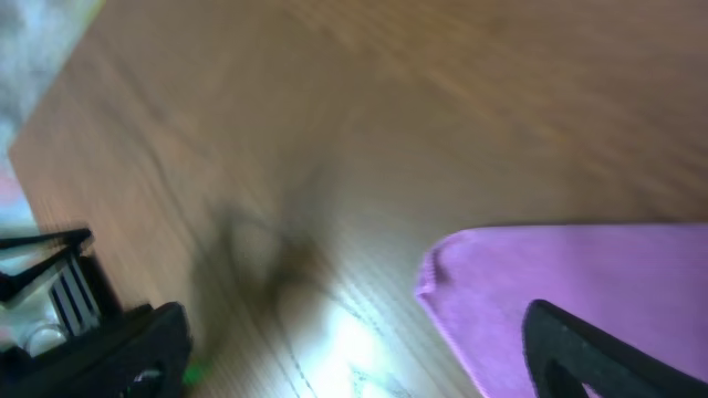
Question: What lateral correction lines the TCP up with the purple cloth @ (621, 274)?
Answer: The lateral shift required before the jaws line up with the purple cloth @ (621, 274) is 167 millimetres to the right.

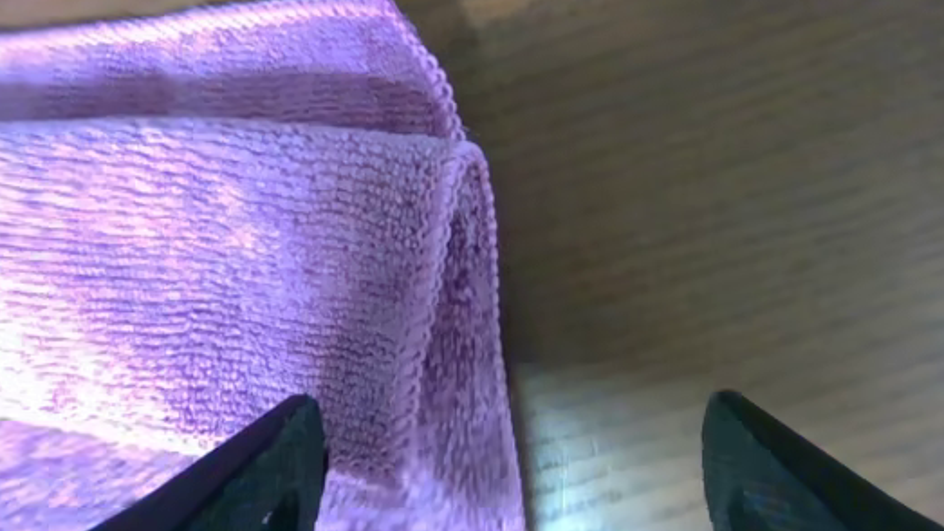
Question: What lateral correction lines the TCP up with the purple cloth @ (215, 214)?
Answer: The lateral shift required before the jaws line up with the purple cloth @ (215, 214) is 51 millimetres to the left.

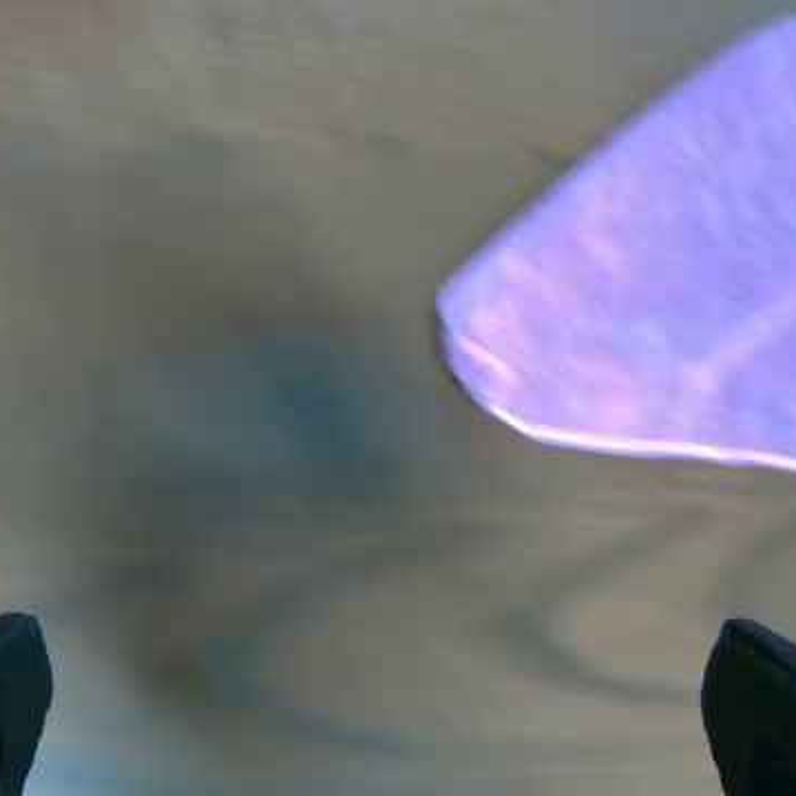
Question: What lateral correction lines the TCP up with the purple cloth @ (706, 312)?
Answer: The lateral shift required before the jaws line up with the purple cloth @ (706, 312) is 163 millimetres to the right.

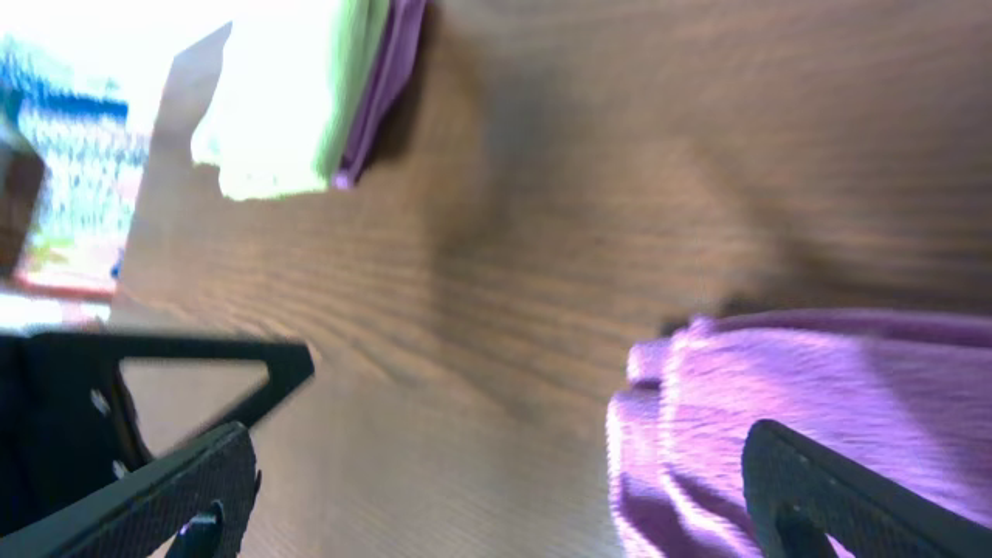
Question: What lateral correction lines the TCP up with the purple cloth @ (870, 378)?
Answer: The lateral shift required before the jaws line up with the purple cloth @ (870, 378) is 94 millimetres to the right.

